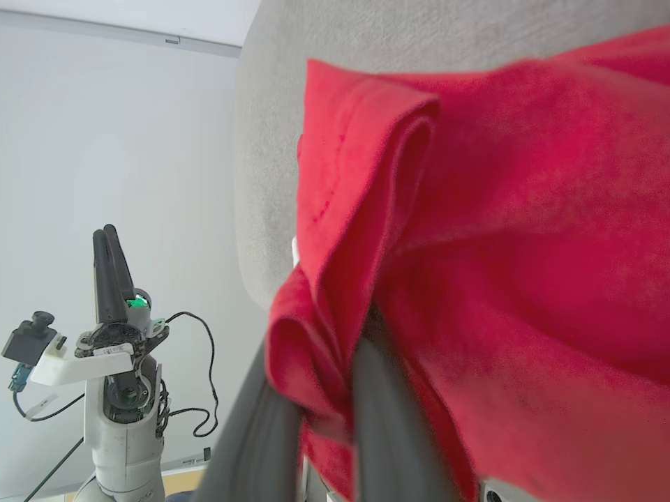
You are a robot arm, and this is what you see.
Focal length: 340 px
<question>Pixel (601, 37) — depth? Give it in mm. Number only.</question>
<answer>115</answer>
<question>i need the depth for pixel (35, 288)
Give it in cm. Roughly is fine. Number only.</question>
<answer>70</answer>
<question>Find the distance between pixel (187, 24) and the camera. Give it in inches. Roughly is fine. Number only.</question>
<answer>32</answer>
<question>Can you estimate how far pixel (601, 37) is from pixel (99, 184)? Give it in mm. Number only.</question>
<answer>869</answer>
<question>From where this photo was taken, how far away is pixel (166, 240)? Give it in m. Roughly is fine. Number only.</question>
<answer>0.80</answer>
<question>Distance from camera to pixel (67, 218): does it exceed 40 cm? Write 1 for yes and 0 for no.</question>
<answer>1</answer>
